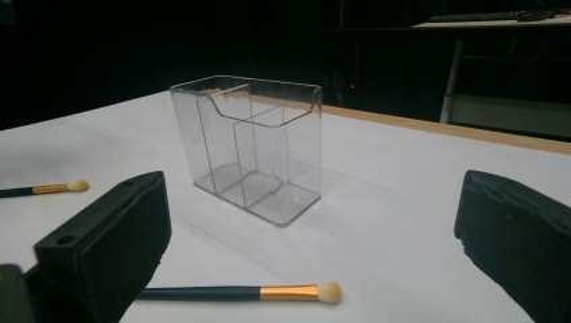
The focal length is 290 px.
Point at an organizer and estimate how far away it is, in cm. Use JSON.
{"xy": [226, 131], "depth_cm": 22.8}
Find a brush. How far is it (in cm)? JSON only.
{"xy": [323, 292], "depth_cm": 17.0}
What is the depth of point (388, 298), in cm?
17.3
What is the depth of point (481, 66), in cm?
163.7
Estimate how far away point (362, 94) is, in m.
2.06
